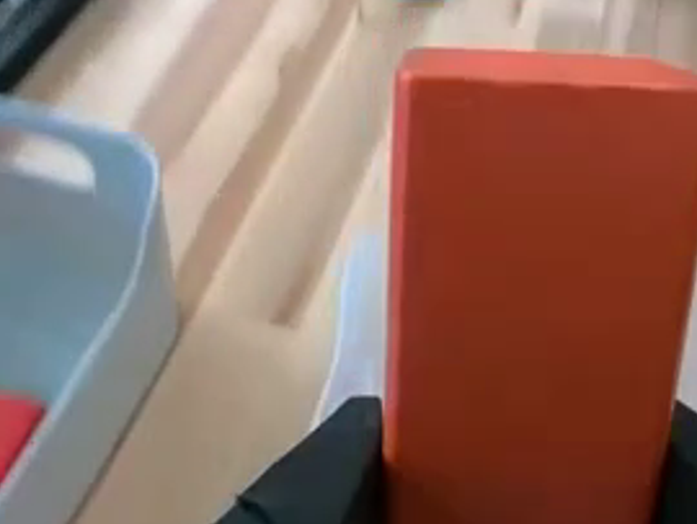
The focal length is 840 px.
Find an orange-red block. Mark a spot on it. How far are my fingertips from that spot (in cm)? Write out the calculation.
Where the fingertips would meet: pixel (507, 440), depth ≈ 11.0 cm
Orange-red block: pixel (540, 326), depth ≈ 8.1 cm
Ahead = object depth − fingertip depth = 8.1 − 11.0 = -2.9 cm
Right of the fingertips ≈ 0.1 cm
Down from the fingertips ≈ -1.6 cm
Straight-line distance = √(ahead² + right² + down²) = √((-2.9)² + 0.1² + (-1.6)²) = 3.3 cm
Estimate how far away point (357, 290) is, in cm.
35.1
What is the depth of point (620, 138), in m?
0.07
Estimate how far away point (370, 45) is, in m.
0.45
